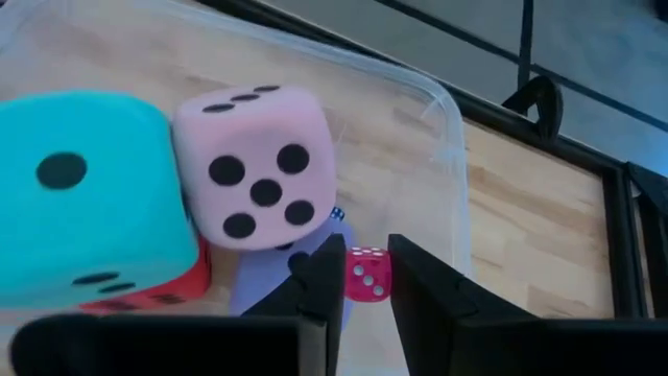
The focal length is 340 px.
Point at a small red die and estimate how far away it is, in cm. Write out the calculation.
Pixel: (367, 259)
Endpoints: (368, 248), (368, 301)
Size in pixels = 301 - 248 = 53 px
True size ≈ 1.5 cm
Distance from the camera = focal length × true size / size in pixels = 340 × 1.5 / 53 = 9.6 cm
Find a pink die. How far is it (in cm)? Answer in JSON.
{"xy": [254, 146], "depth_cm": 16.7}
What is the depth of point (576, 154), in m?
0.432
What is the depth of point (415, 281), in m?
0.077
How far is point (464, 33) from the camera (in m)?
1.889
